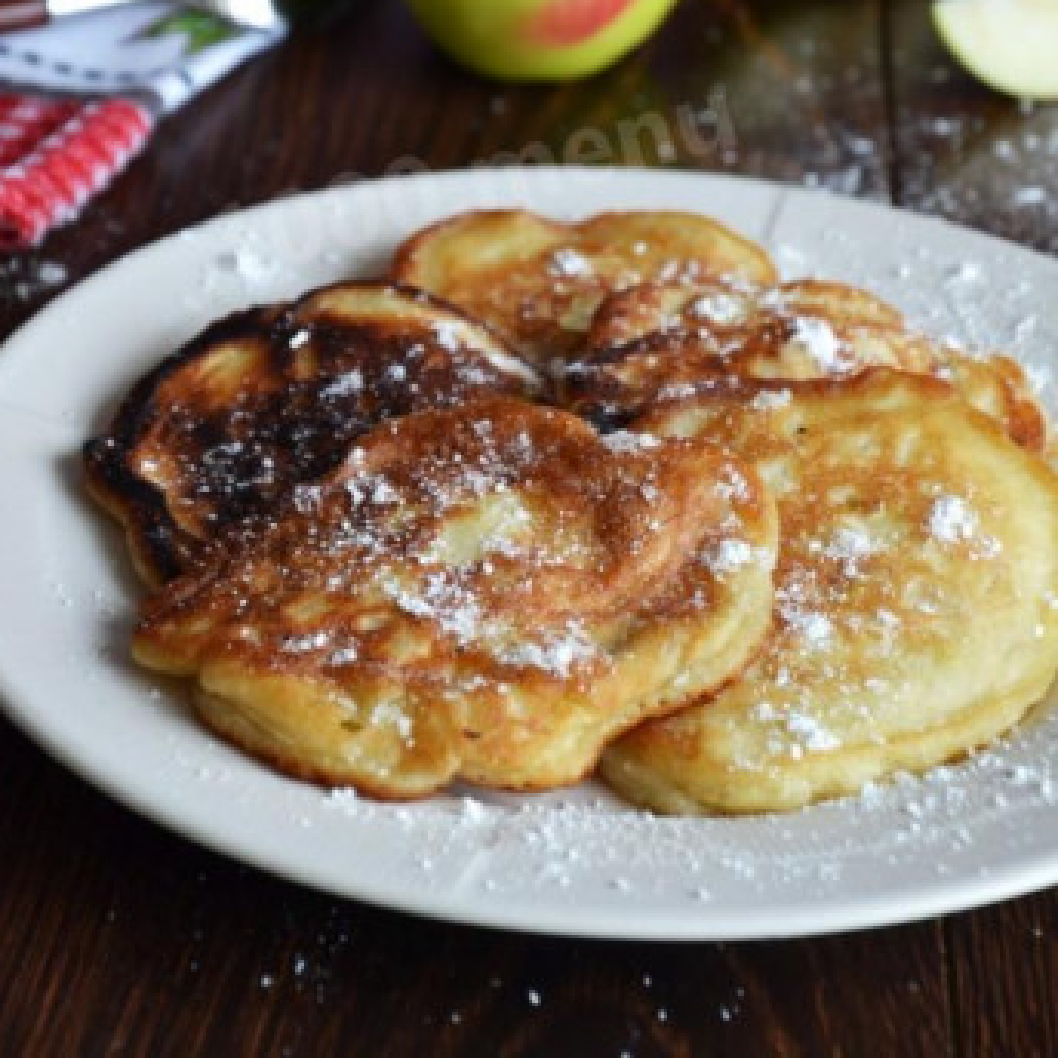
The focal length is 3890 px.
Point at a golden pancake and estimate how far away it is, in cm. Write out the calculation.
Location: (475, 604)
Edge pixels: (149, 665), (770, 536)
Span in the image = √((770 − 149)² + (665 − 536)²) = 634 px
True span ≈ 10.5 cm
Distance = focal length × true span / span in the image = 3890 × 10.5 / 634 = 64.4 cm
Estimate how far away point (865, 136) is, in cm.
86.1
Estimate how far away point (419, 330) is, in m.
0.715
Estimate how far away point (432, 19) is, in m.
0.873
